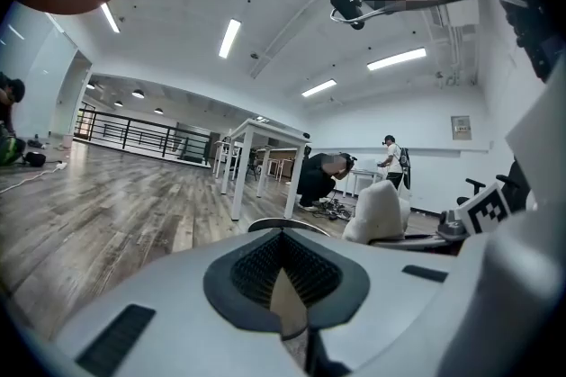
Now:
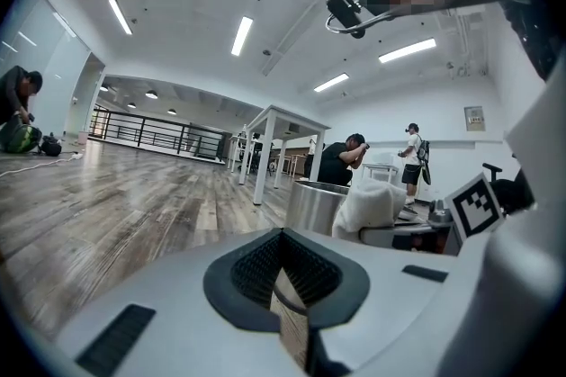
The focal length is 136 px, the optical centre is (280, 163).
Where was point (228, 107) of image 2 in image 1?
[215, 108]
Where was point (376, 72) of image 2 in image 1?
[364, 79]
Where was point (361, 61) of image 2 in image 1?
[349, 68]
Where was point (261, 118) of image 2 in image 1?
[241, 131]
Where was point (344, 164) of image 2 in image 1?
[326, 175]
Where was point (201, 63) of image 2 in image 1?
[188, 64]
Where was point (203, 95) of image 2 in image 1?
[191, 97]
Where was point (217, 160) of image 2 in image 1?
[203, 163]
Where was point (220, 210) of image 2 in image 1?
[197, 228]
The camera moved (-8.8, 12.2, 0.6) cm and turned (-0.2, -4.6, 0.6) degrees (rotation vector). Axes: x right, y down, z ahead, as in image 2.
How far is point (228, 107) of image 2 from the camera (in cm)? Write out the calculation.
In image 1: (215, 108)
Lens distortion: too large to triangulate
Estimated depth ≈ 490.6 cm
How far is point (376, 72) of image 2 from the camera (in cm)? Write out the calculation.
In image 1: (364, 79)
Lens distortion: too large to triangulate
Estimated depth ≈ 285.0 cm
